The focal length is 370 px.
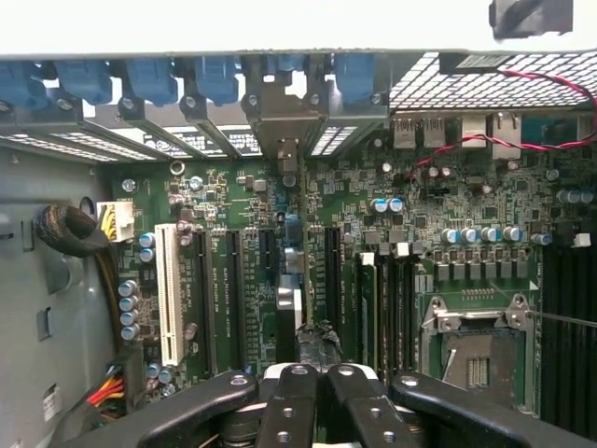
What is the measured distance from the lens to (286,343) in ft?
0.54

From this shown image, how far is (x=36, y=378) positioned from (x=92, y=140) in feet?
0.36

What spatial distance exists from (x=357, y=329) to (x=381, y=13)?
19.2cm

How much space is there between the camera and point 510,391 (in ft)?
0.80

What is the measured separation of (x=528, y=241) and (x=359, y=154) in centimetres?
12.5

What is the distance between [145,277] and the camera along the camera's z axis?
0.753ft

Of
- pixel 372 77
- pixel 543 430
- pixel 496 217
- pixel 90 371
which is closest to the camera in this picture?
pixel 543 430

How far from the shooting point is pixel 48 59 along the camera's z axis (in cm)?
8.1

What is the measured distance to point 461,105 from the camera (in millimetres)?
192

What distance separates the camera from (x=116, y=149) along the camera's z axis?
176mm

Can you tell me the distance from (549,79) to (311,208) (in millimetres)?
139

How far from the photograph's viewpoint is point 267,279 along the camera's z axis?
0.770 feet

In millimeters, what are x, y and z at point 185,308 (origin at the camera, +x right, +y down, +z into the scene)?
(-71, 51, 232)

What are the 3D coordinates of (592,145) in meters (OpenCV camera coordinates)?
(0.192, -0.054, 0.236)

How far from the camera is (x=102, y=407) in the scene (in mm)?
195

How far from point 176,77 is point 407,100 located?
0.11 m

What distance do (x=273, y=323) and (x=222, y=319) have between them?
33 mm

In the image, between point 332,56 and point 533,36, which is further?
point 332,56

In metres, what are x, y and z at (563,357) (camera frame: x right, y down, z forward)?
(0.178, 0.087, 0.242)

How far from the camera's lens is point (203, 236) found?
22.4 cm

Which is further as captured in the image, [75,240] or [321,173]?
[321,173]

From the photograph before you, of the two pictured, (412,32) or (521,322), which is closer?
(412,32)

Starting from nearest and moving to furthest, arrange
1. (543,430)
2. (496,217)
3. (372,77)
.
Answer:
1. (543,430)
2. (372,77)
3. (496,217)
